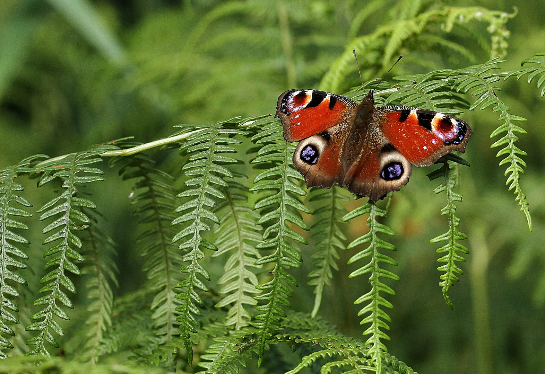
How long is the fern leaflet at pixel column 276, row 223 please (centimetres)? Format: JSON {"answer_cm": 6.9}
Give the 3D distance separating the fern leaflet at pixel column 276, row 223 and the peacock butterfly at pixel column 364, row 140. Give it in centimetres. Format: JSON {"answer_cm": 4.0}
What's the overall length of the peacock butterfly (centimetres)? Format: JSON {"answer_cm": 5.5}
